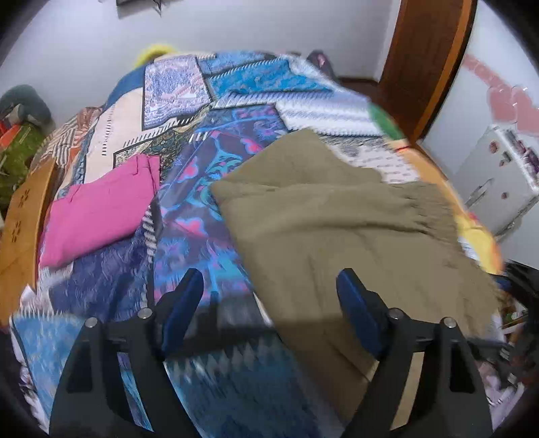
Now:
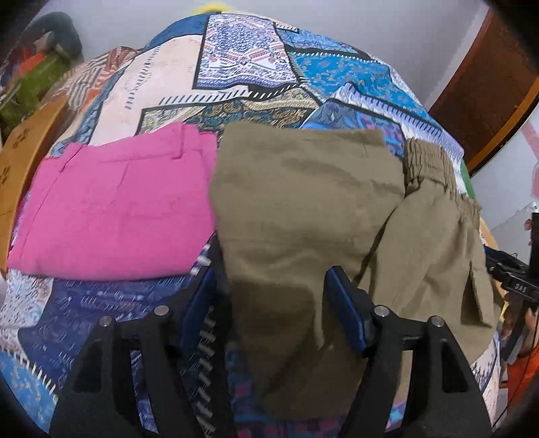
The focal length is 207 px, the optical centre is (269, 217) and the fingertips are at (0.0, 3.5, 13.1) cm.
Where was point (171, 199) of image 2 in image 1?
[134, 195]
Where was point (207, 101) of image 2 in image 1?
[152, 136]
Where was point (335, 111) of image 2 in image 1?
[213, 116]
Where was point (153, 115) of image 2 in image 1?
[121, 155]
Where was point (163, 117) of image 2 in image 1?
[127, 155]
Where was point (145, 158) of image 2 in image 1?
[118, 180]
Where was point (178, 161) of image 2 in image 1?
[136, 175]
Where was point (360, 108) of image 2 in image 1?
[235, 106]
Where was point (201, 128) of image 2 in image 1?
[151, 154]
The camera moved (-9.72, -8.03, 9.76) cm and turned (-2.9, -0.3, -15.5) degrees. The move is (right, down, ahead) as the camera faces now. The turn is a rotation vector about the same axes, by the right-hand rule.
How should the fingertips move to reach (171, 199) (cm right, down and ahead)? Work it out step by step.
Match in image 1: (134, 195)
Lens distortion: too large to triangulate
Depth by eye ≈ 14.8 cm
Right of the camera ≈ -7.6 cm
Down from the camera ≈ -1.4 cm
Offset = (right, down, depth) − fingertips = (-7.6, -1.4, 14.8) − (0.0, 3.5, 13.1) = (-7.6, -4.9, 1.7) cm
Would the fingertips close on that exact spot? no
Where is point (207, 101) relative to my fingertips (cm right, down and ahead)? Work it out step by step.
Match in image 1: (152, 136)
Lens distortion: too large to triangulate
Depth by eye ≈ 24.8 cm
Right of the camera ≈ -8.7 cm
Down from the camera ≈ -16.2 cm
Offset = (right, down, depth) − fingertips = (-8.7, -16.2, 24.8) − (0.0, 3.5, 13.1) = (-8.7, -19.7, 11.7) cm
Would the fingertips close on that exact spot? no
